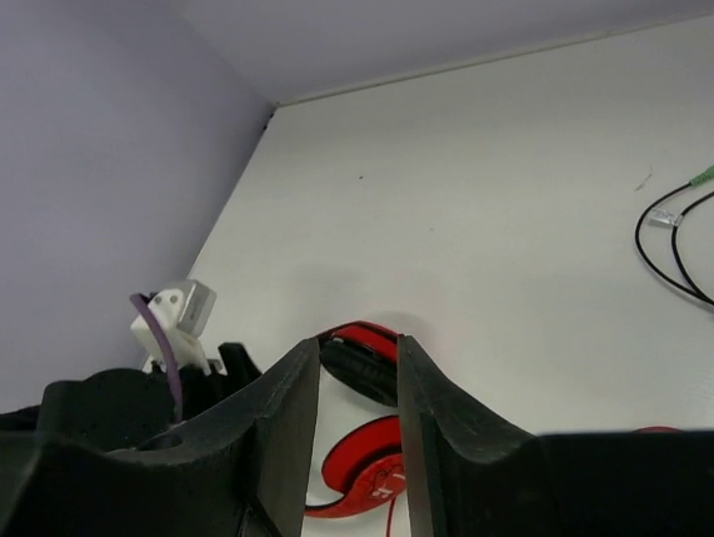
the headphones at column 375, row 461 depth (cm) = 40.1
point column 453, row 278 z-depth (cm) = 48.8
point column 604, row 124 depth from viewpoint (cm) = 46.4
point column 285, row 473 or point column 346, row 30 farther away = point column 346, row 30
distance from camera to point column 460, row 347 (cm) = 44.6
